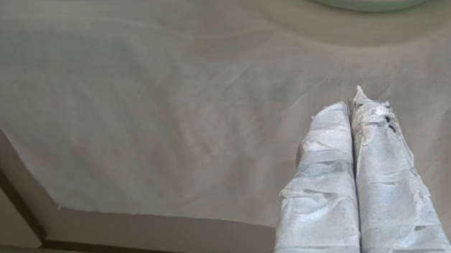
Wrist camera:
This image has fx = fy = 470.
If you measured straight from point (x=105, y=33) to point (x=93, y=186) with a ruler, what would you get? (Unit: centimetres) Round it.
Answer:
23 cm
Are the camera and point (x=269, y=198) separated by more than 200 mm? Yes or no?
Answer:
yes
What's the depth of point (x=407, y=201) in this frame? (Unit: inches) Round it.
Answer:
3 in
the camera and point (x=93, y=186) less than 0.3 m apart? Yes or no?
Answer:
no
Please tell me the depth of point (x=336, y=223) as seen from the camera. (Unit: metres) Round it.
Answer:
0.09 m
